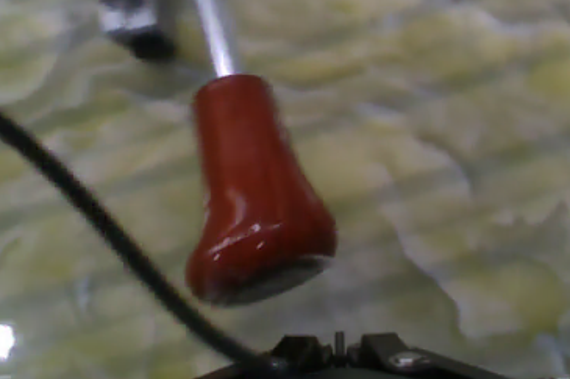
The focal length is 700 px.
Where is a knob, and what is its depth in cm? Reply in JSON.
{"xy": [270, 234], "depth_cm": 20.3}
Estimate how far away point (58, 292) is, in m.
0.324
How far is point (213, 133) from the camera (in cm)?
22.2
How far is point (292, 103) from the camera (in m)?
0.332
